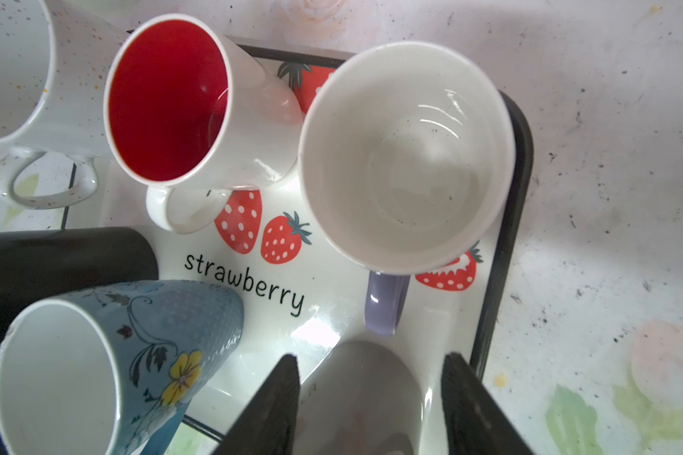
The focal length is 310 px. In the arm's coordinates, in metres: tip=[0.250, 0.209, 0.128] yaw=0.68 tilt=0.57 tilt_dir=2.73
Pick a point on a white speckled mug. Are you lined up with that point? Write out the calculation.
White speckled mug: at (34, 51)
Going straight down, the gripper lands at: (396, 316)
Offset right in the image ≈ -0.252 m
Offset up in the image ≈ 0.148 m
Image right, in the arm's axes = (cos(yaw), sin(yaw)) = (cos(0.68), sin(0.68)) = (0.778, 0.629)
Image up, in the arm's axes = (-sin(yaw), cos(yaw)) = (-0.629, 0.778)
Move = offset right * image right + offset up * image up = -0.252 * (0.778, 0.629) + 0.148 * (-0.629, 0.778) = (-0.289, -0.043) m
Goal = tip + move = (0.250, 0.209) + (-0.289, -0.043) = (-0.039, 0.166) m
Distance to move = sqrt((-0.289)^2 + (-0.043)^2) = 0.292 m
Lined up (within 0.02 m)? 0.292 >= 0.02, so no
